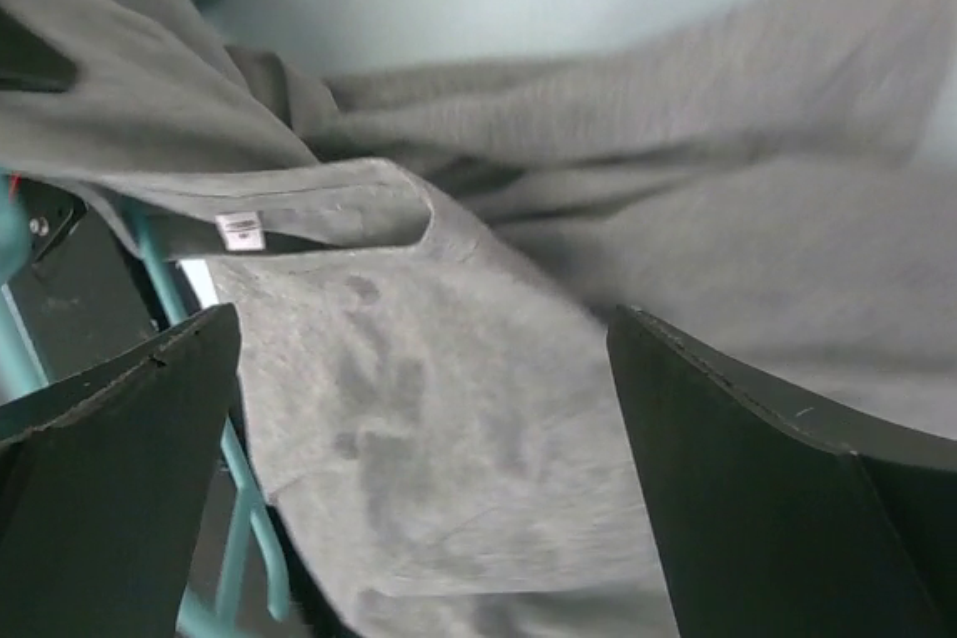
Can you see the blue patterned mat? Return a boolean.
false
